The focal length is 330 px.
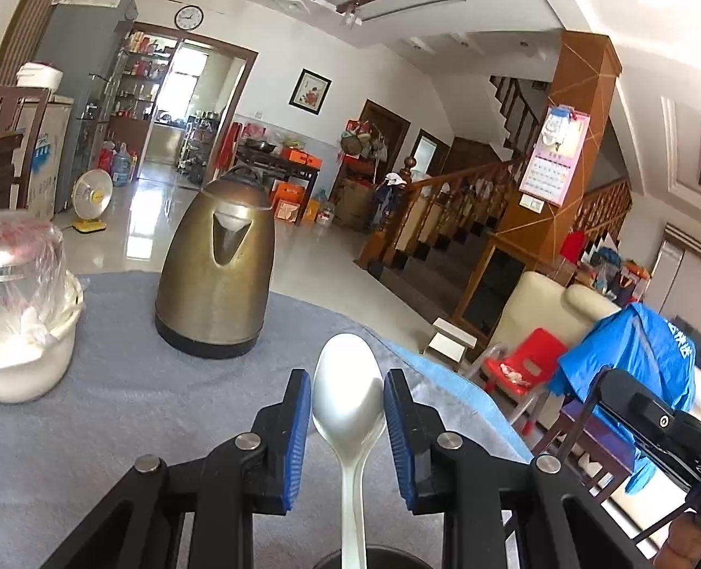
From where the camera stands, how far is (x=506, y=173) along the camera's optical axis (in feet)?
11.469

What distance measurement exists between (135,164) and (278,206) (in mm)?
1902

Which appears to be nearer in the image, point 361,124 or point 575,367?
point 575,367

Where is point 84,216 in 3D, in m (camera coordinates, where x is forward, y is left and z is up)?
(1.700, 1.805, 0.480)

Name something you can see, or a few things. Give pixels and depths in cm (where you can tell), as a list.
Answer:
- dark utensil holder (387, 566): 14.0 cm
- grey cloth-covered table (74, 453)
- brass kettle (217, 269): 35.8 cm
- silver spoon (348, 410): 10.9 cm
- plastic-wrapped glass jar (4, 291)

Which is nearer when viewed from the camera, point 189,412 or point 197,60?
point 189,412

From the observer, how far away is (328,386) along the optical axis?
4.49 inches

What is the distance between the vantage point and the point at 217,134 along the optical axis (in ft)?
12.238

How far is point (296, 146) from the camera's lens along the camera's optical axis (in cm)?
419.6

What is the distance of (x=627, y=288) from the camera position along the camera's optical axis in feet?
8.464

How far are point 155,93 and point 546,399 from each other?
4.709 m

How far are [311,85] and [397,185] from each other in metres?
2.253

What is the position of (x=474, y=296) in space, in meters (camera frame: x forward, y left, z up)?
(2.399, -0.940, -0.084)

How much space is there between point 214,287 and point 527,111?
18.819 ft

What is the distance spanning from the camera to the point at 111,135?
287.8 cm

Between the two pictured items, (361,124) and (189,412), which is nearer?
(189,412)

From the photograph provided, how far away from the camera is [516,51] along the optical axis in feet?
8.808

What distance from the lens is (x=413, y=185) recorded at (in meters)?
3.032
